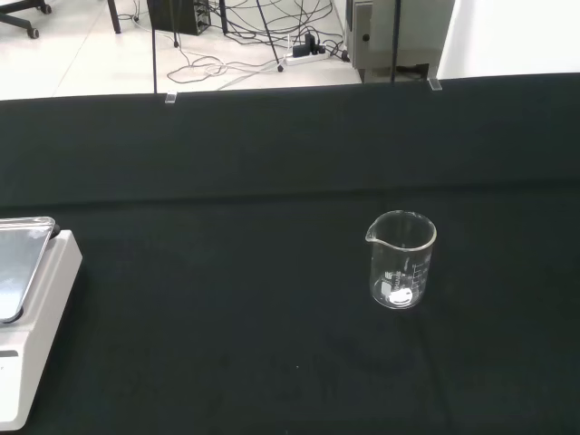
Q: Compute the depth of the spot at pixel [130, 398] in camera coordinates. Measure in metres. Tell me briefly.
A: Seen from the camera, the spot at pixel [130, 398] lies at a depth of 0.566 metres.
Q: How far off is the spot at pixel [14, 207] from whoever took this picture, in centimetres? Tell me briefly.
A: The z-distance from the camera to the spot at pixel [14, 207] is 79.2 centimetres.
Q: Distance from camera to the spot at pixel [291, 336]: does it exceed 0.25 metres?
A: Yep.
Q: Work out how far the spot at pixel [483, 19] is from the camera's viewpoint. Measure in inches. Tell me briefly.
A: Relative to the camera, the spot at pixel [483, 19] sits at a depth of 60.2 inches.
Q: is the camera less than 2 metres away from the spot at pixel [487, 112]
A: Yep.
